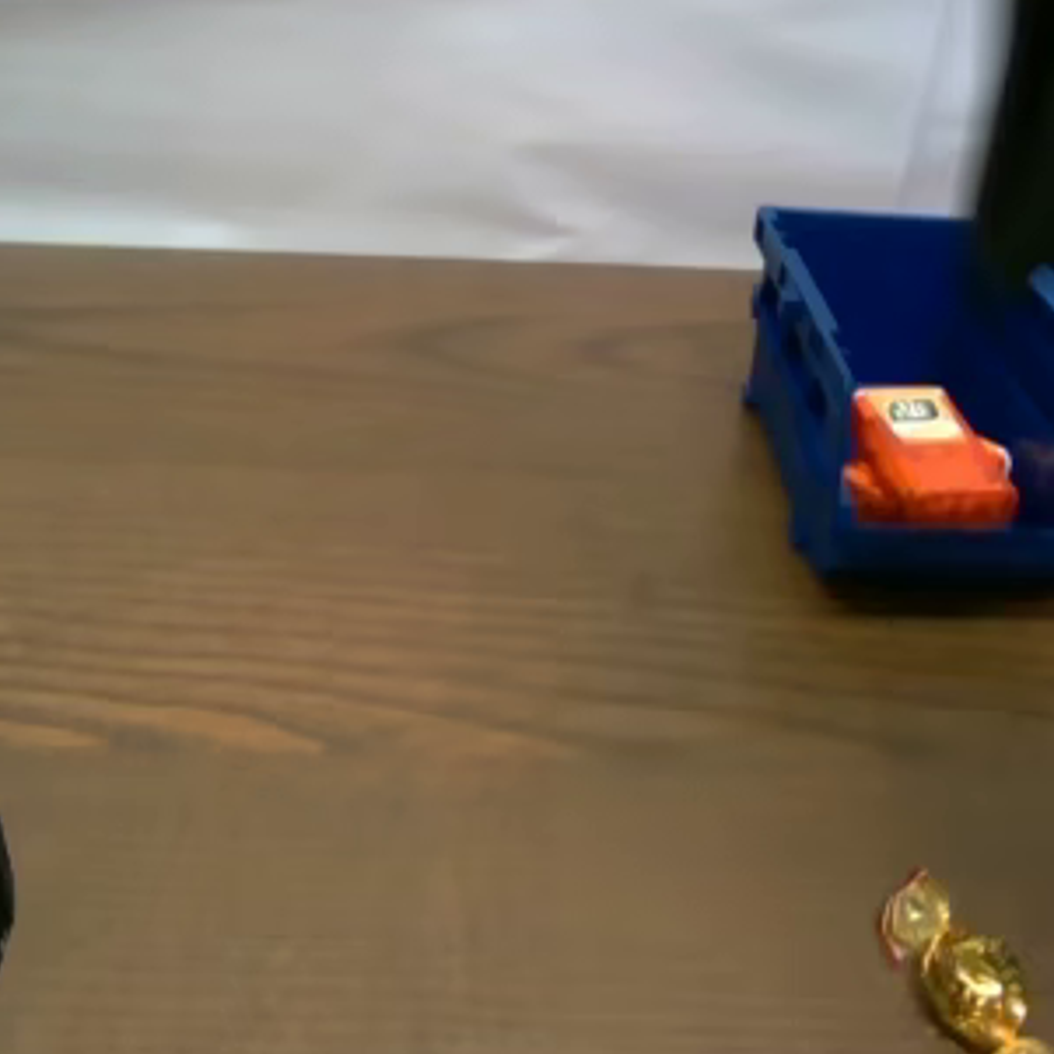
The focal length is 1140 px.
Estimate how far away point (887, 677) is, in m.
0.357
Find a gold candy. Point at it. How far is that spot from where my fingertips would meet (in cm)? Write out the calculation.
Where the fingertips would meet: pixel (535, 868), depth ≈ 9.6 cm
Gold candy: pixel (971, 971), depth ≈ 26.2 cm
Ahead = object depth − fingertip depth = 26.2 − 9.6 = 16.6 cm
Right of the fingertips ≈ 10.2 cm
Down from the fingertips ≈ 8.6 cm
Straight-line distance = √(ahead² + right² + down²) = √(16.6² + 10.2² + 8.6²) = 21.3 cm
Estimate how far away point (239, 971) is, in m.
0.264
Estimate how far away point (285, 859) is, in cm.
29.0
